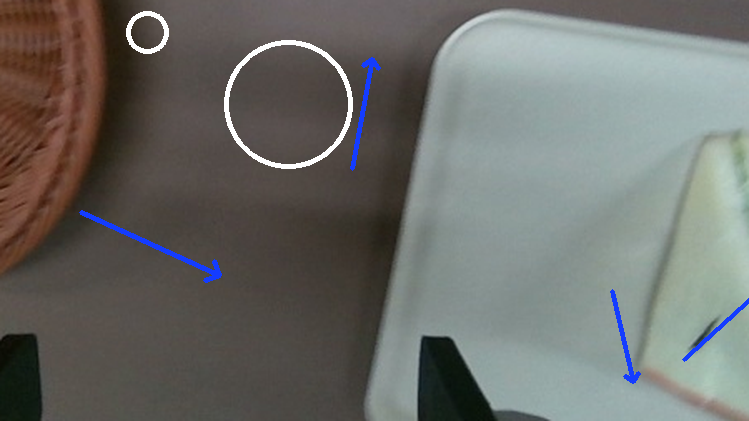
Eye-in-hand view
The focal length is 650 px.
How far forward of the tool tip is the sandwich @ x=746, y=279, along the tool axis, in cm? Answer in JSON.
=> {"value_cm": 16.4}
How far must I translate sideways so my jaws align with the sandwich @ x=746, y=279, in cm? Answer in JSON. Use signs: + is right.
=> {"right_cm": 25.5}
